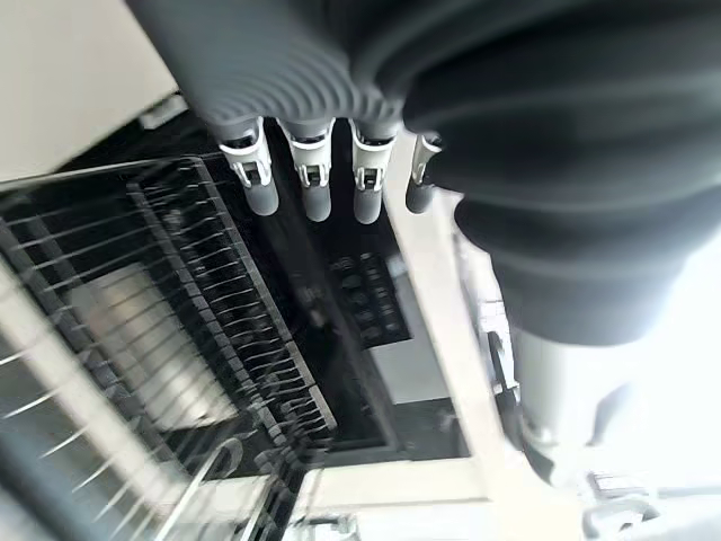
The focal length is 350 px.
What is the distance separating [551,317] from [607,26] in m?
0.05

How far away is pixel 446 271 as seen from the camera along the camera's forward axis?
36.0 centimetres

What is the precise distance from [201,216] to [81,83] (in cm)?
19.2

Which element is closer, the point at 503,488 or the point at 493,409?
the point at 493,409

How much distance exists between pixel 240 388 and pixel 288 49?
558mm

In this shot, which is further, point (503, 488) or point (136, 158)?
point (503, 488)

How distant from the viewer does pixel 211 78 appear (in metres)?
0.08

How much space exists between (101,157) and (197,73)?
0.48m

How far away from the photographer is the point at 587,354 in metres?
0.08

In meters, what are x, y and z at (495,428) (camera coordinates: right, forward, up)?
(0.165, 0.443, -0.175)

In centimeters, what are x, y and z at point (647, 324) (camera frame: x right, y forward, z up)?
(5.8, 7.1, -0.7)

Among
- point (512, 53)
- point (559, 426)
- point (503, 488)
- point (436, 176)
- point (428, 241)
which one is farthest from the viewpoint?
point (503, 488)

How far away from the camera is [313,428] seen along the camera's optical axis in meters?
0.56

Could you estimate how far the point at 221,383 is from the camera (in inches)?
21.84

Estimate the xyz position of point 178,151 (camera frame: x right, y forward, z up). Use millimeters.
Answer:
(-220, 412, 164)

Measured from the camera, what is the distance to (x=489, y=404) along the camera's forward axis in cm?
42.7

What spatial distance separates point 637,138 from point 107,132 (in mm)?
534

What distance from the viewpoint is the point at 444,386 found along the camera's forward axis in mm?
469

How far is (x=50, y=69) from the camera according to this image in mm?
399

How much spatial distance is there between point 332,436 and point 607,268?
565 mm

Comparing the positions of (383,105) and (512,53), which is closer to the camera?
(512,53)

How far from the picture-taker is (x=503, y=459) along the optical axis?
46.4cm

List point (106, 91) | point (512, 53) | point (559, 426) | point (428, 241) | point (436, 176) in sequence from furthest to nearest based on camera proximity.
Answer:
point (106, 91) → point (428, 241) → point (559, 426) → point (436, 176) → point (512, 53)
